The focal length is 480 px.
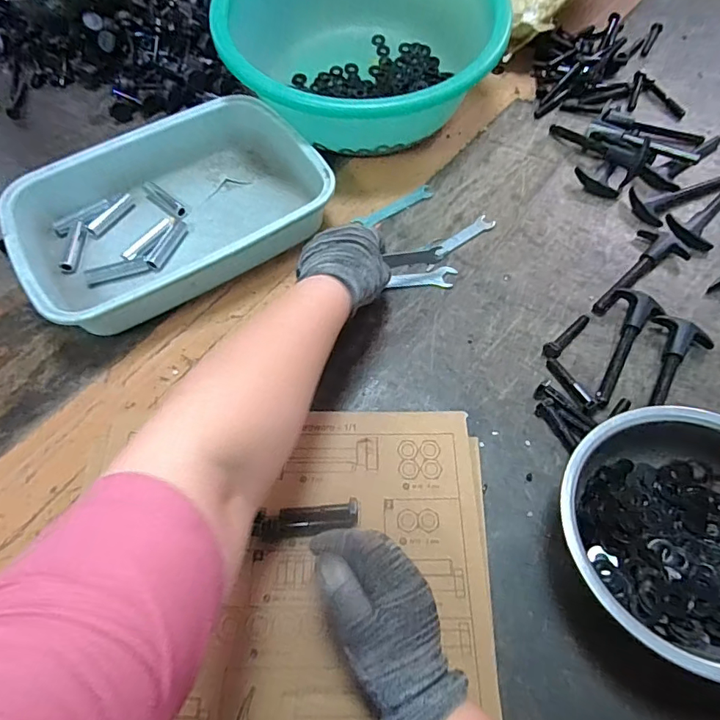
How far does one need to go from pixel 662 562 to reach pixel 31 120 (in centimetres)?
94.8

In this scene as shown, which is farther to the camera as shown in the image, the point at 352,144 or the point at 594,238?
the point at 352,144

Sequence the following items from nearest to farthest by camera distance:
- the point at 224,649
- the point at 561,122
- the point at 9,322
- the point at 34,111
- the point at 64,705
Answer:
the point at 64,705, the point at 224,649, the point at 9,322, the point at 561,122, the point at 34,111

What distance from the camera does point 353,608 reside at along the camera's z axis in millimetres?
282

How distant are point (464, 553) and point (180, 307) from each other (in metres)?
0.368

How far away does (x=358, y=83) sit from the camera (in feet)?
2.267

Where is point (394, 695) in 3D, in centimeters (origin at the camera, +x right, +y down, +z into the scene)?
(2.0, 19.1, 26.7)

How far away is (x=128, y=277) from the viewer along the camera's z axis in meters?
0.527

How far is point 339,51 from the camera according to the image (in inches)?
28.08

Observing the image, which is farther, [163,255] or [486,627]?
[163,255]

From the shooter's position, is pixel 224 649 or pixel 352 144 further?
pixel 352 144

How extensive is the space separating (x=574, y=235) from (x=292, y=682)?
0.510m

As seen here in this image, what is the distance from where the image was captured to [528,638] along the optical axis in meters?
0.341

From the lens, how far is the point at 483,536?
36.7 cm

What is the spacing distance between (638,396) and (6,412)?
59.4 centimetres

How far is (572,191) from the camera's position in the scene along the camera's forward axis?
580mm

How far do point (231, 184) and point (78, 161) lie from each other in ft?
0.548

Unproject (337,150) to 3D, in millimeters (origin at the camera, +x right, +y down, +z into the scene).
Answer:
(-28, -260, 604)

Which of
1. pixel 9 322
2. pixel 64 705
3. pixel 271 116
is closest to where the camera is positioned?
pixel 64 705

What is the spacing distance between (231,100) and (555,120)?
0.421m

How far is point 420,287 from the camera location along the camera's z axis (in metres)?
0.505

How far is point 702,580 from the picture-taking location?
1.116 ft

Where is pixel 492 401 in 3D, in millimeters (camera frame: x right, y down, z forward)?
(122, 39, 438)
